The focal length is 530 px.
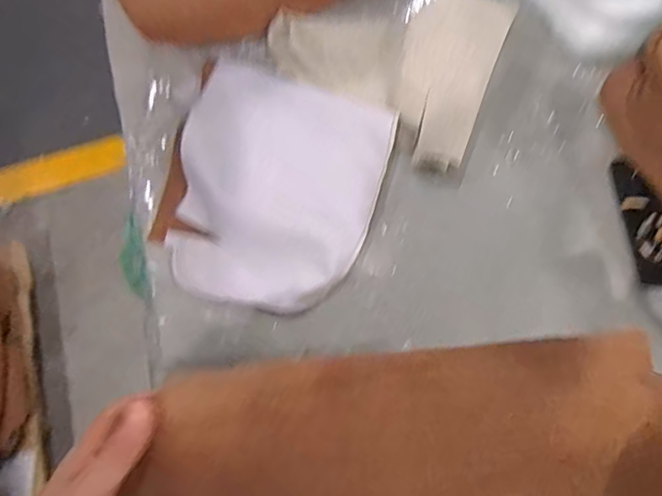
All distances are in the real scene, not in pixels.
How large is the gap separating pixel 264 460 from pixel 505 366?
0.619 feet

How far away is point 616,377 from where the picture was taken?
0.39 metres

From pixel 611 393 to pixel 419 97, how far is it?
41.6cm

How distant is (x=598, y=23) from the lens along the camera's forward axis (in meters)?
0.62

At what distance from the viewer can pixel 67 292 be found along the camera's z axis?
1.52 m

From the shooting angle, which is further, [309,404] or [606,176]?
[606,176]

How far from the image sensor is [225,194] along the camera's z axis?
0.67m

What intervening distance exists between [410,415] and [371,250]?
262 mm

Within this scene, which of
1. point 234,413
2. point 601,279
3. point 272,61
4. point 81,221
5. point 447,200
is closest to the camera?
point 234,413

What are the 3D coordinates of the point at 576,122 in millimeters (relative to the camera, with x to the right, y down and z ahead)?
(330, -169, 667)

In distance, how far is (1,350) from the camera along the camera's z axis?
53.07 inches

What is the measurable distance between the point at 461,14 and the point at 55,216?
137.7cm

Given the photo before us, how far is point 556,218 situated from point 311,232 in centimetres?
29.9

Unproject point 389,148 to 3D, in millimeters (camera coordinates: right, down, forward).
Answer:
(76, -127, 661)

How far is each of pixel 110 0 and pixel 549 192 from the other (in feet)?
2.19

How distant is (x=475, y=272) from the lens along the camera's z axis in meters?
0.61

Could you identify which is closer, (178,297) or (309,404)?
(309,404)

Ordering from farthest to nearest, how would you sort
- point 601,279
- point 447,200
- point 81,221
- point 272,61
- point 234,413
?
1. point 81,221
2. point 272,61
3. point 447,200
4. point 601,279
5. point 234,413

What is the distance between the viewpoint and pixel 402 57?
2.193 ft

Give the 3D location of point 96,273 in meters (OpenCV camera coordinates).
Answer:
(-0.599, 0.058, 1.492)

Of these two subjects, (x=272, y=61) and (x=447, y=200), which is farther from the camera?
(x=272, y=61)

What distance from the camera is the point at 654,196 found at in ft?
1.97

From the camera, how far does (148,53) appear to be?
749 mm
